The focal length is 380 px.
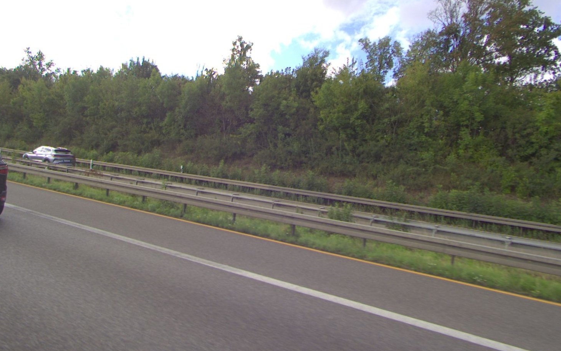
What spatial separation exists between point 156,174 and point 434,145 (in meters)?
20.9

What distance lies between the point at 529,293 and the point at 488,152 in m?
18.4

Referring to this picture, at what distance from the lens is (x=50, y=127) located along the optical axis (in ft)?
129

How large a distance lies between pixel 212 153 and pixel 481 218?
19.2 meters

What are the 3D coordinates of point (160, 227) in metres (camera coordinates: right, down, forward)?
(-3.06, 1.28, 9.46)

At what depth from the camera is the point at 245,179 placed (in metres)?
27.4

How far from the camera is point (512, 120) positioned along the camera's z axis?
23.2 metres

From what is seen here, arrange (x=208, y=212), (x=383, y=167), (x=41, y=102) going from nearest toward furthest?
(x=208, y=212) → (x=383, y=167) → (x=41, y=102)

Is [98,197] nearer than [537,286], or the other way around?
[537,286]

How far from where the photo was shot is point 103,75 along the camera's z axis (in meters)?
45.8

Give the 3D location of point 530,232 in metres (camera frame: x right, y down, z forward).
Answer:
(12.14, 2.66, 19.50)

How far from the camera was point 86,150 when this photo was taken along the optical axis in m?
38.3

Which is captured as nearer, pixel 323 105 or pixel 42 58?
pixel 323 105

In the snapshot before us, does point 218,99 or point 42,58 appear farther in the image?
point 42,58

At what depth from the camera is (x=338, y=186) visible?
24.5 meters

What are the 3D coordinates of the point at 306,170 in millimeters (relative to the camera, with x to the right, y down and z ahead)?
(1790, -361, 27354)

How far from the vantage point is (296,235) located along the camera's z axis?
10689mm

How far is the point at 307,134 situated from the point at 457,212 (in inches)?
471

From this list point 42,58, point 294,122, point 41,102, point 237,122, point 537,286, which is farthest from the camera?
point 42,58

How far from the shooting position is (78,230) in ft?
24.6

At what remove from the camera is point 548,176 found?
20.7m

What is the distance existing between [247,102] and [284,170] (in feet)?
29.3

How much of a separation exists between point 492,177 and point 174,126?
85.2 feet
